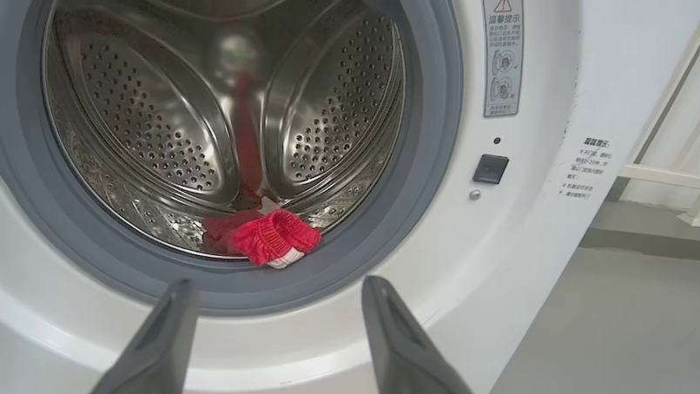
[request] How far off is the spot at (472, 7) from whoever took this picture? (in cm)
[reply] The spot at (472, 7) is at a depth of 28.5 cm.
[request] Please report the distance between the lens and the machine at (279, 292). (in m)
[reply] The range from the camera to the machine at (279, 292) is 0.363 m.
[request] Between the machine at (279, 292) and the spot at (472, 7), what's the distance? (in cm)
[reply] From the machine at (279, 292) to the spot at (472, 7) it is 25.6 cm.
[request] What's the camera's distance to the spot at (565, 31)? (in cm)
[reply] Relative to the camera, the spot at (565, 31) sits at a depth of 29.5 cm.
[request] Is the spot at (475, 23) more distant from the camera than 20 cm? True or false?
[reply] true
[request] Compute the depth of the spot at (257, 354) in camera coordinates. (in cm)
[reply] The spot at (257, 354) has a depth from the camera of 39.2 cm.
